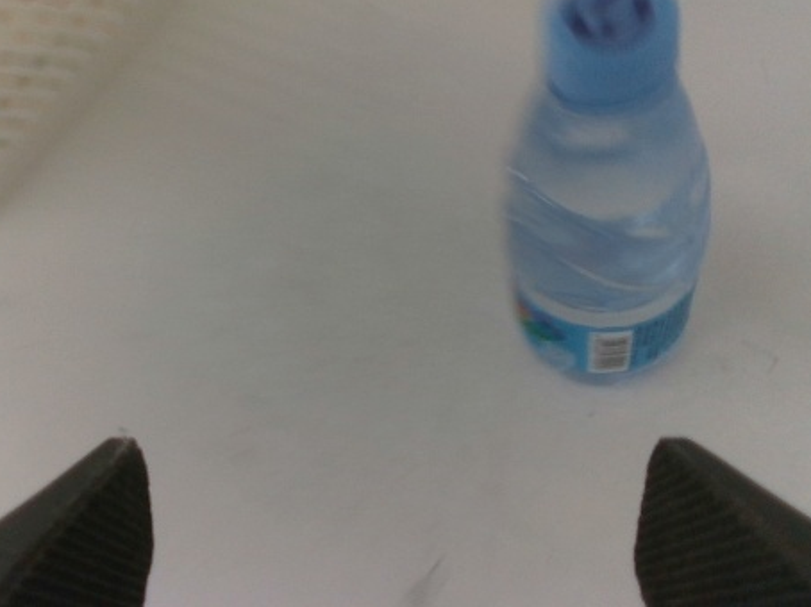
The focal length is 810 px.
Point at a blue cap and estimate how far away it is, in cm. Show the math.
Pixel: (611, 9)
Endpoints: (547, 42), (677, 34)
Size in the image = sqrt((677 - 547)^2 + (42 - 34)^2) = 130 px
Physical size ≈ 2.9 cm
Distance from the camera = focal length * physical size / size in the image = 810 * 2.9 / 130 = 18.1 cm
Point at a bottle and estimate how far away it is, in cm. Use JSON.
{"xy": [608, 197], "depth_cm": 22.2}
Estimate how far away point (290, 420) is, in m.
0.342
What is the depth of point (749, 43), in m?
0.383
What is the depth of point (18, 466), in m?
0.363
